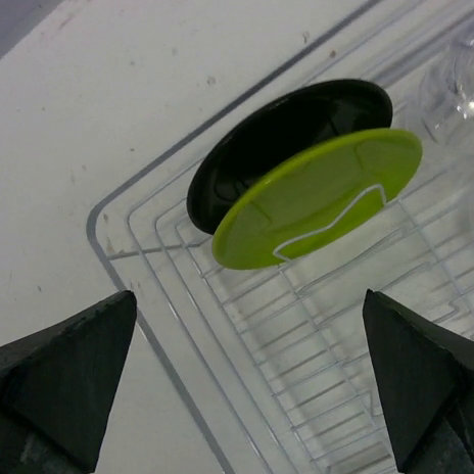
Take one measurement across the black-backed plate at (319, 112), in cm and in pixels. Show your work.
Real size ≈ 12.8 cm
Opposite edges: (187, 200), (377, 85)
Size in the image = √((377 − 187)² + (200 − 85)²) = 222 px
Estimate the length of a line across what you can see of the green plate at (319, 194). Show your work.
Real size ≈ 13.8 cm
Opposite edges: (213, 253), (418, 141)
Size in the image = √((418 − 213)² + (253 − 141)²) = 234 px
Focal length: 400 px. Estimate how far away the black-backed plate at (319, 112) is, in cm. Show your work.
Depth = focal length × real size ÷ size in the image = 400 × 12.8 ÷ 222 = 23.1 cm
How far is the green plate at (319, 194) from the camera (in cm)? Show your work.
Depth = focal length × real size ÷ size in the image = 400 × 13.8 ÷ 234 = 23.6 cm
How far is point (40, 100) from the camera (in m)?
0.401
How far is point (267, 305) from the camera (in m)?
0.354
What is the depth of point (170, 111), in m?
0.369
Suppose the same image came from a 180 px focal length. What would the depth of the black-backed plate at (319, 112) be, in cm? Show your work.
Depth = focal length × real size ÷ size in the image = 180 × 12.8 ÷ 222 = 10.4 cm
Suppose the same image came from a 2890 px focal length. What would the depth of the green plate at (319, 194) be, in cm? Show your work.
Depth = focal length × real size ÷ size in the image = 2890 × 13.8 ÷ 234 = 170.4 cm
